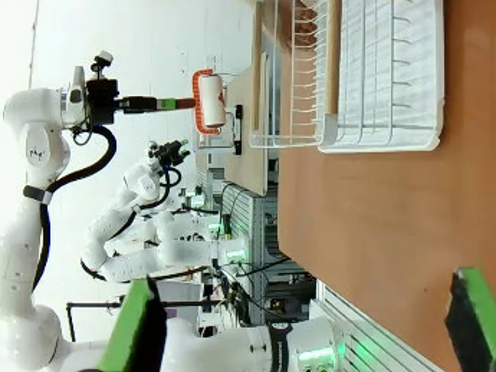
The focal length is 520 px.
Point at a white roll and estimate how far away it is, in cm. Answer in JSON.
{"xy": [210, 82], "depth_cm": 105.1}
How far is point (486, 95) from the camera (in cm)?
53.4
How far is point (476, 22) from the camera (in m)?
0.554
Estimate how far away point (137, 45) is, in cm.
304.0
